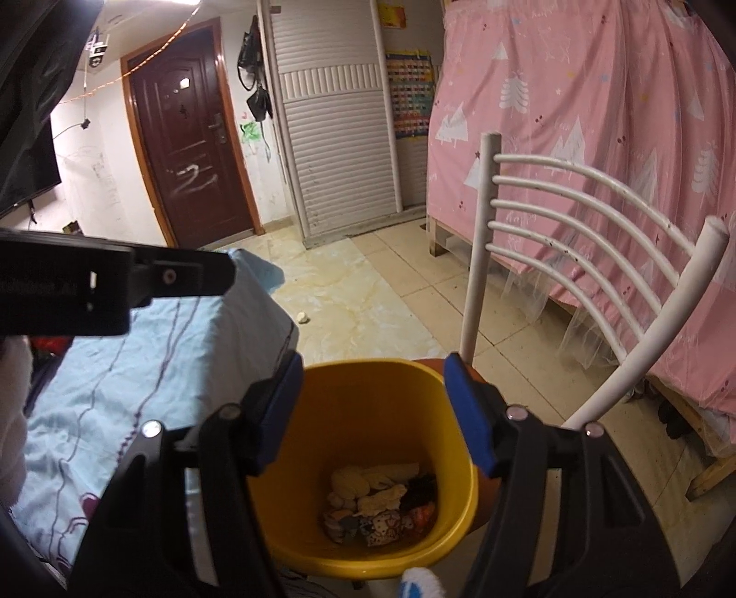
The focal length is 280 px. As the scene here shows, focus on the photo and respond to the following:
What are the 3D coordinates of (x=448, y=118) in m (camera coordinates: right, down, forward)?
(0.376, -0.848, 1.185)

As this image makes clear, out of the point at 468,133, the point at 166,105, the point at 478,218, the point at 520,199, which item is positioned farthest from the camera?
the point at 166,105

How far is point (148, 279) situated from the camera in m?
0.07

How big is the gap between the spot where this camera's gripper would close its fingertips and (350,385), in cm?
21.2

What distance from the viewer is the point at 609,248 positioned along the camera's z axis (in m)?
0.23

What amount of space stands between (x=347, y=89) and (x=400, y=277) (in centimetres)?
126.7

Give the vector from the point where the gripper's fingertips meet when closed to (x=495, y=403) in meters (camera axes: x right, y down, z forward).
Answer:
(0.038, 0.000, -0.049)

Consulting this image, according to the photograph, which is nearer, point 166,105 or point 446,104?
point 446,104

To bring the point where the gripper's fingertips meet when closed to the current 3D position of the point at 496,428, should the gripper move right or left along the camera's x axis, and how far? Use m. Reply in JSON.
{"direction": "right", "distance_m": 0.035}

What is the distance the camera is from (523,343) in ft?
3.50

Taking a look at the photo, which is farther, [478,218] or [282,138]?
[282,138]

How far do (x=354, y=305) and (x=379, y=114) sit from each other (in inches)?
50.96

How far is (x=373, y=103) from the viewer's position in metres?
1.60

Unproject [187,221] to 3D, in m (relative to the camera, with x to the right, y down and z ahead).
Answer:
(-1.632, -0.601, 2.064)

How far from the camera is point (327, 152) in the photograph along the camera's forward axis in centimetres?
168.2

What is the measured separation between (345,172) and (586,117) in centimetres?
151.0

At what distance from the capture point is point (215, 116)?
1.72m

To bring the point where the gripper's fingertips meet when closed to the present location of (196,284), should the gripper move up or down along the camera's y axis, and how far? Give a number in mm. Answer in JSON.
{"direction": "up", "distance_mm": 39}

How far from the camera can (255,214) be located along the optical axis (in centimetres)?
226.0

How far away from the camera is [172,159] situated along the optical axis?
5.713 ft

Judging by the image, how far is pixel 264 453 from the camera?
6.4 centimetres

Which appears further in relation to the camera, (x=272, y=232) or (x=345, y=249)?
(x=272, y=232)

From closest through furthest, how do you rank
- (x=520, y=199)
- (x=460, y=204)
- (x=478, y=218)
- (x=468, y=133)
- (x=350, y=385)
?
1. (x=350, y=385)
2. (x=478, y=218)
3. (x=520, y=199)
4. (x=468, y=133)
5. (x=460, y=204)

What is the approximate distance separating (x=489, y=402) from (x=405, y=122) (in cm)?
212.4

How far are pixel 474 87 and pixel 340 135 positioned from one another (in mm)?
947

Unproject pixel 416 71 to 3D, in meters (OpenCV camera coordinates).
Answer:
(0.322, -1.590, 1.599)

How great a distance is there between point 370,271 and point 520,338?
3.035 ft
